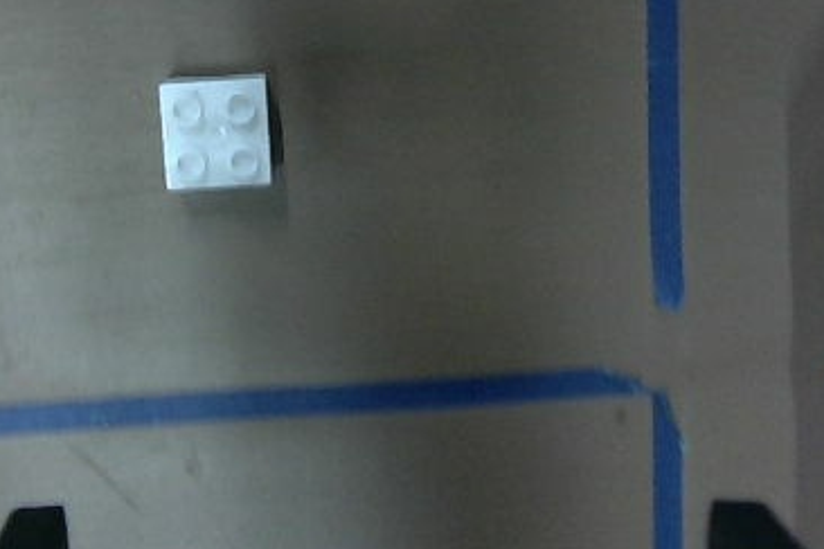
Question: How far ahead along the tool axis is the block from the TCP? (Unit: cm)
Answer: approx. 15.8 centimeters

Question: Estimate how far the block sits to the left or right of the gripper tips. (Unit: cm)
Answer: left 4.3 centimeters

